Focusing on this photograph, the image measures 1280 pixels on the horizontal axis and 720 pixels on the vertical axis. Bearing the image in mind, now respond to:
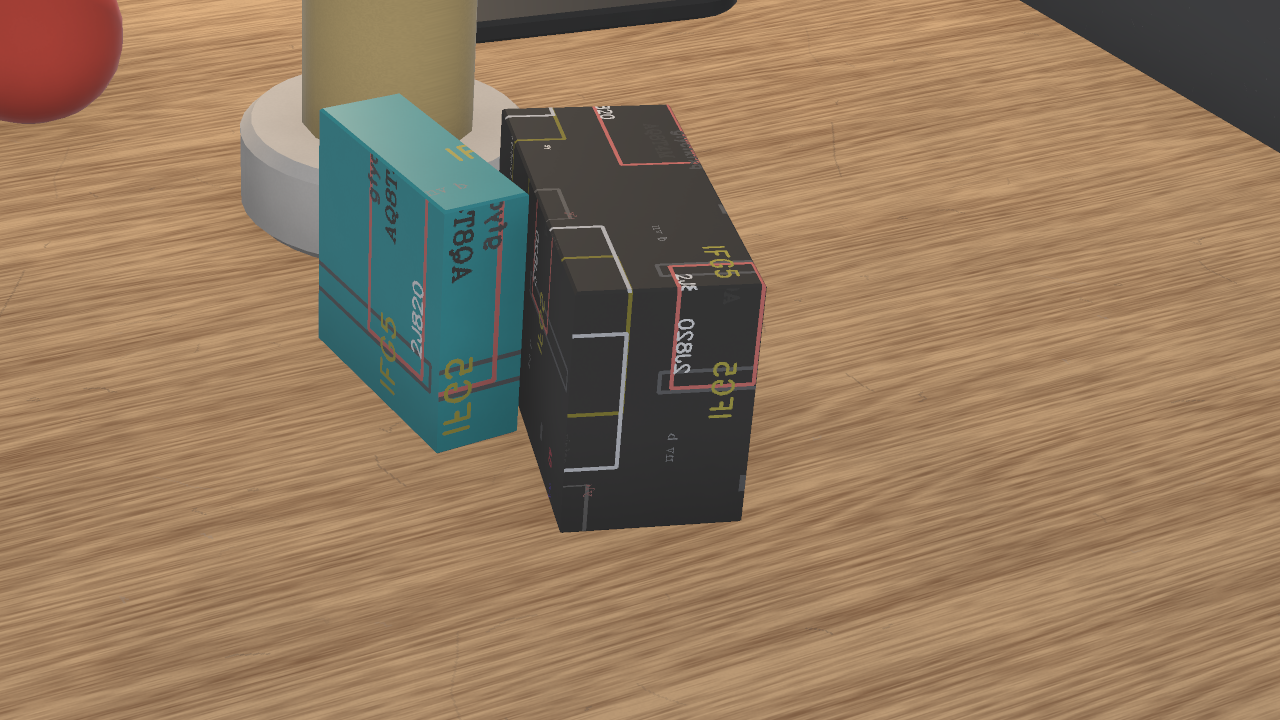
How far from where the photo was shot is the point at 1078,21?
3.558ft

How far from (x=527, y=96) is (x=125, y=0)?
0.191m

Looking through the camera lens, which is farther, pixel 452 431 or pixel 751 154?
pixel 751 154

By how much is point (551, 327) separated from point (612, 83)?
1.014 ft

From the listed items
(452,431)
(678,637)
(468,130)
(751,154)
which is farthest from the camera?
(751,154)

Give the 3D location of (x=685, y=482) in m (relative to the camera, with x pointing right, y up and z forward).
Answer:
(0.013, -0.036, 0.717)

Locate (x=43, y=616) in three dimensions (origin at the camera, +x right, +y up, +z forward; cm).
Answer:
(-16.4, -7.0, 66.5)

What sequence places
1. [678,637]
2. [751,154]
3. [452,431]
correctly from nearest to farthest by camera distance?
[678,637] → [452,431] → [751,154]

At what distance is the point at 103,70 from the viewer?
3.005ft

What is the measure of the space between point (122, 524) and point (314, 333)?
125mm

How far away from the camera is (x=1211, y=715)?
66.3 centimetres

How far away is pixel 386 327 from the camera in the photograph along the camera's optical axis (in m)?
0.759

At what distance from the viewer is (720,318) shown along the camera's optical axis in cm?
69.0

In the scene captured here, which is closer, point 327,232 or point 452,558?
point 452,558

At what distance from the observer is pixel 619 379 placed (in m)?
0.694

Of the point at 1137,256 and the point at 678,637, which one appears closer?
the point at 678,637

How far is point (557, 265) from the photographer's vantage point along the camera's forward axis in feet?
2.296

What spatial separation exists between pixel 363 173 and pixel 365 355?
64 mm

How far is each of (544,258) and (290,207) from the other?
15.9 centimetres

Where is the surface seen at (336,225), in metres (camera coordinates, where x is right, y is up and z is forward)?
(-0.097, 0.043, 0.773)

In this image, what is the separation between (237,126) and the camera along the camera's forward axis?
3.095ft

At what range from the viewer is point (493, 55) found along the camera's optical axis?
3.348ft

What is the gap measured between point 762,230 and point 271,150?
183 mm
